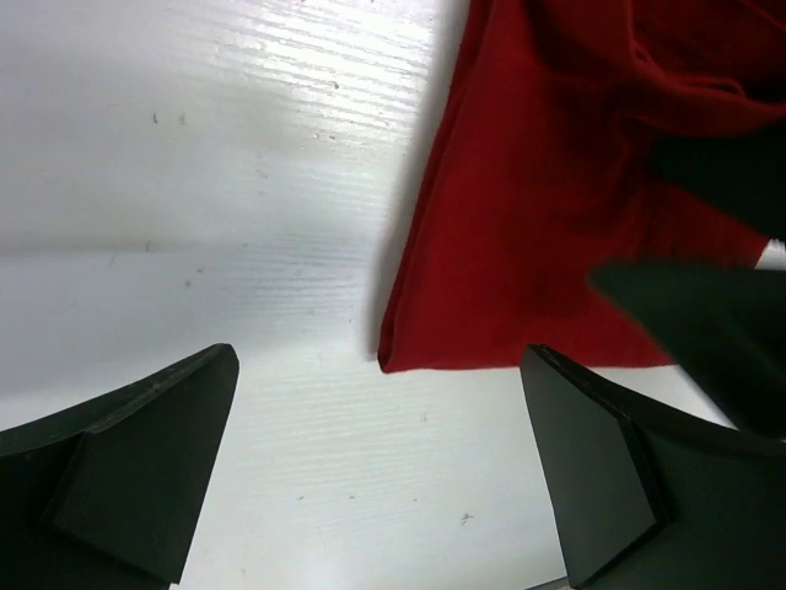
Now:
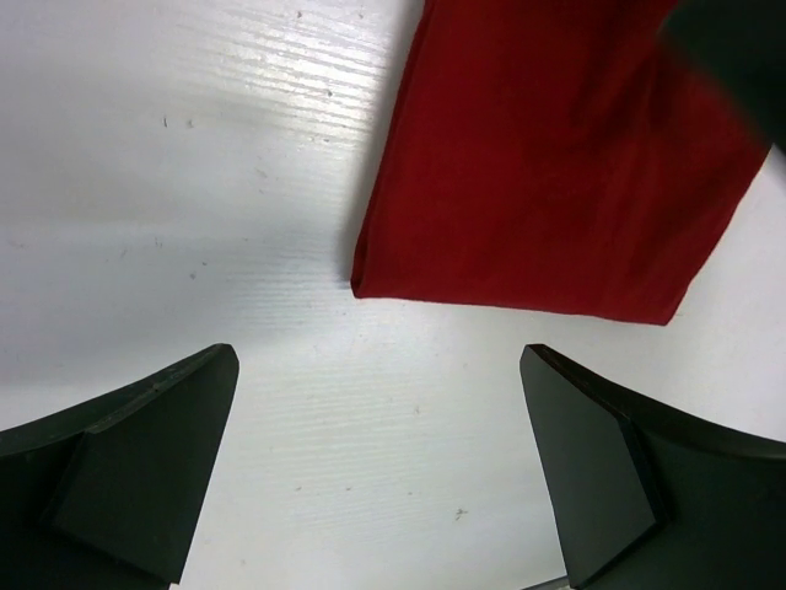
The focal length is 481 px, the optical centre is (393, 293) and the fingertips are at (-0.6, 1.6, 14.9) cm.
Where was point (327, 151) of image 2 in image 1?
[333, 149]
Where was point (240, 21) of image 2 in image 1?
[236, 5]
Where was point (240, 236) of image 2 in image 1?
[238, 241]
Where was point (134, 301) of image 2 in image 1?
[125, 310]
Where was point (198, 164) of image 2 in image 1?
[191, 164]
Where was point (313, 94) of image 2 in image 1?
[318, 86]
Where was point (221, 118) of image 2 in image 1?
[217, 113]
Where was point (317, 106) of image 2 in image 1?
[322, 100]
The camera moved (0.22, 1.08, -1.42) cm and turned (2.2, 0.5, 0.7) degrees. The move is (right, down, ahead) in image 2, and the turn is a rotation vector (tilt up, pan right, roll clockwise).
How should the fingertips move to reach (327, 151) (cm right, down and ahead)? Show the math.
In image 1: (333, 149)
Lens distortion: small
With the camera's turn undone = (333, 149) rotated by (-2.2, -0.5, -0.7) degrees = (328, 170)
Disparity in y = 170 − 151 = 19 px
Pixels from centre = 170 − 293 = -123 px
Depth = (focal length × move down − pixels from centre × move ahead) / disparity = (481 × 1.08 − (-123) × (-1.42)) / 19 = (519.48 − 174.66) / 19 = 344.82 / 19 = 18.1 cm
Right of the camera = (x − centre x) × depth / focal length = (327 − 393) × 18.1 / 481 = -2.5 cm
Down from the camera = (y − centre y) × depth / focal length = (151 − 293) × 18.1 / 481 = -5.3 cm
Offset = (right, down, depth) − fingertips = (-2.5, -5.3, 18.1) − (-0.6, 1.6, 14.9) = (-1.9, -6.9, 3.2) cm
Is that point where the fingertips would close? no
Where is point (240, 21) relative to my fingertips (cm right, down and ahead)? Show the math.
In image 1: (236, 5)
Lens distortion: small, but there's too little parallax to triangulate reliably
Depth by eye ≈ 16.1 cm
Right of the camera = (x − centre x) × depth / focal length = (240 − 393) × 16.1 / 481 = -5.1 cm
Down from the camera = (y − centre y) × depth / focal length = (21 − 293) × 16.1 / 481 = -9.1 cm
Offset = (right, down, depth) − fingertips = (-5.1, -9.1, 16.1) − (-0.6, 1.6, 14.9) = (-4.5, -10.7, 1.2) cm
Is that point where the fingertips would close? no
